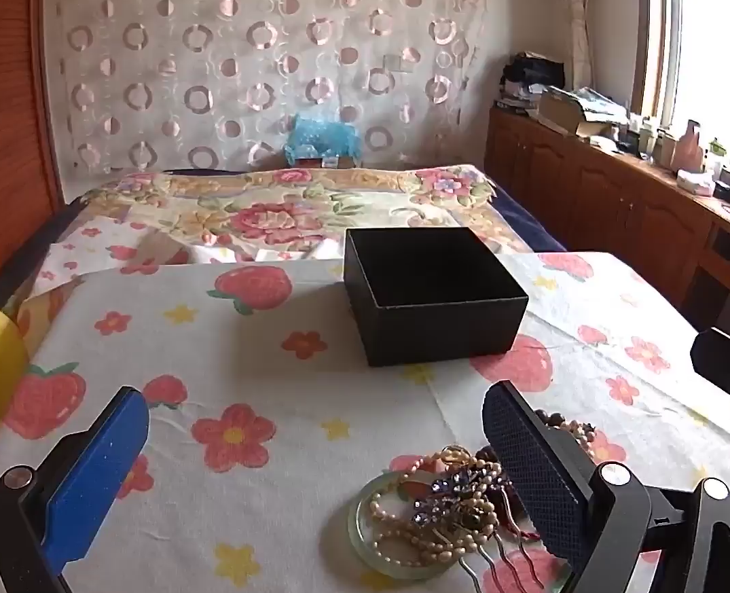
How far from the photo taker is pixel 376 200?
134.2cm

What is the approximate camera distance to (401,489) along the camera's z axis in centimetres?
23.2

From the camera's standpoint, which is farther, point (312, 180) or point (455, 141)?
point (455, 141)

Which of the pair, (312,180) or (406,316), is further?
(312,180)

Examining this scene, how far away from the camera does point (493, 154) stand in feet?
7.40

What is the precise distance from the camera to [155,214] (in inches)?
43.50

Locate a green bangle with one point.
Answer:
(395, 532)

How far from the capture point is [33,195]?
35.40 inches

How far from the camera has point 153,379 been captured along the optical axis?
0.28 meters

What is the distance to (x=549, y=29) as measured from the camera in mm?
1942

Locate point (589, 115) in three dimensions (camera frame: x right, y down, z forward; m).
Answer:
(0.995, -0.752, 1.495)

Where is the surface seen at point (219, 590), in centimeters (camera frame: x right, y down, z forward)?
(-6.8, 15.3, 16.6)

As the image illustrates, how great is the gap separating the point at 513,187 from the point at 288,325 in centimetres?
205.2

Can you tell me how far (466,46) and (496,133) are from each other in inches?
20.66

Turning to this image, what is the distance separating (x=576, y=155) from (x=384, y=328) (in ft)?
5.65

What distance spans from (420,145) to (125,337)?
83.69 inches

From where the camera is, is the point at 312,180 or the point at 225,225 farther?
the point at 312,180

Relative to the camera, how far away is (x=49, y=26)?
4.318 ft
